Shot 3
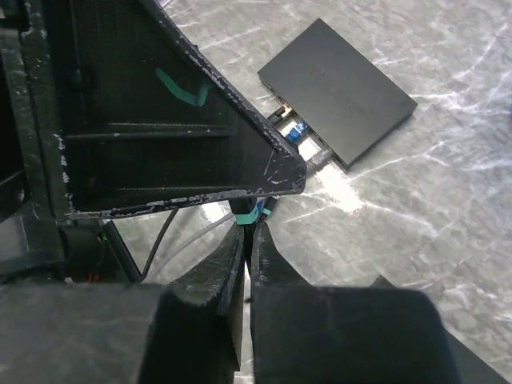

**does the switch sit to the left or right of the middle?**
right

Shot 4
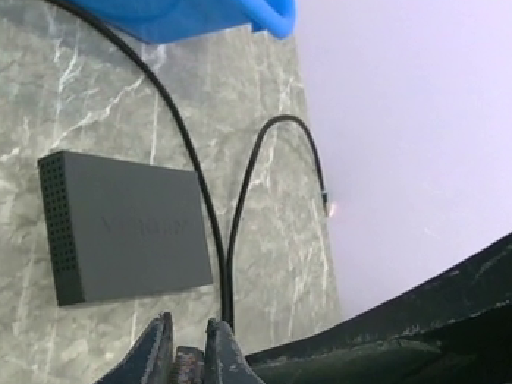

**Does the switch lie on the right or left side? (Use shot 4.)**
left

